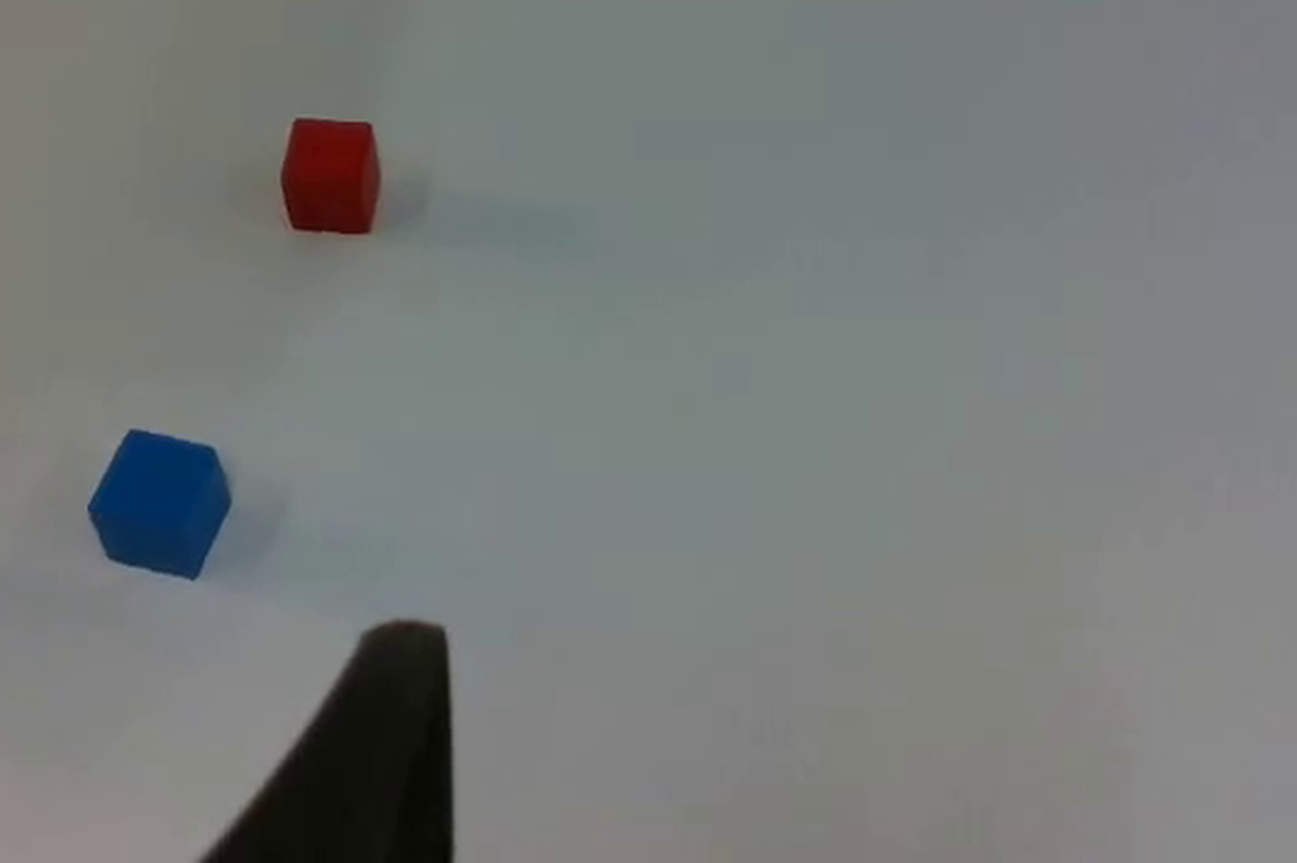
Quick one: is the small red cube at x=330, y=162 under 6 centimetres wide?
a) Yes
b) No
a
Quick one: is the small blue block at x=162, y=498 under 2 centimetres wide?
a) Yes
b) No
b
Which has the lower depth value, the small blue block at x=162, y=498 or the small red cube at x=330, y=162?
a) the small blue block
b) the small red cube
a
